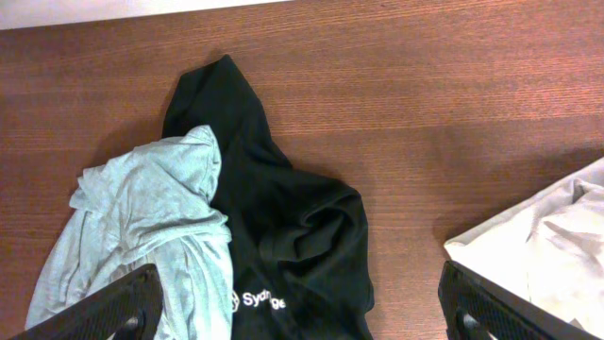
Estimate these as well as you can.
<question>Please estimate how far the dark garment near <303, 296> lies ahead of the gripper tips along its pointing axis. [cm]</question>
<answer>13.8</answer>
